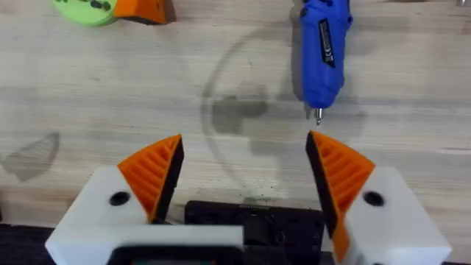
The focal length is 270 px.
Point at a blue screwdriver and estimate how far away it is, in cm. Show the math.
Location: (326, 15)
Endpoints: (302, 62), (343, 62)
Size in pixels = 343 - 302 = 41 px
True size ≈ 4.4 cm
Depth = focal length · true size / size in pixels = 270 · 4.4 / 41 = 29.0 cm
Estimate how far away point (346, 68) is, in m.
0.332
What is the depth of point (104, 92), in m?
0.357
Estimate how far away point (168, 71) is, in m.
0.345
